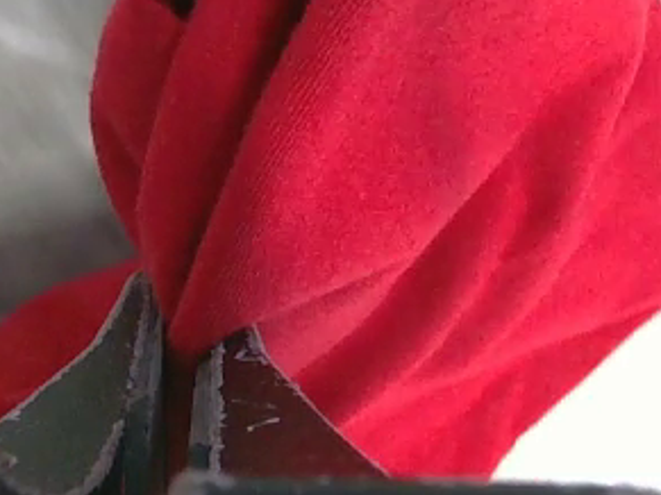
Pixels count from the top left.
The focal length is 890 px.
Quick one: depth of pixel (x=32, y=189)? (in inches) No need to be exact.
8 in

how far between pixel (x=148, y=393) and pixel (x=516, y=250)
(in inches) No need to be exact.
5 in

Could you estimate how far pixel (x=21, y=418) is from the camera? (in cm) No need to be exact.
8 cm

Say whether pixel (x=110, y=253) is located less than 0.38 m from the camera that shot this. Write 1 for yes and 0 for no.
1

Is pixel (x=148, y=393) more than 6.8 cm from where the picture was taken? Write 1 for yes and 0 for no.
1

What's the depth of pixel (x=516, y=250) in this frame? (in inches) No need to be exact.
8 in

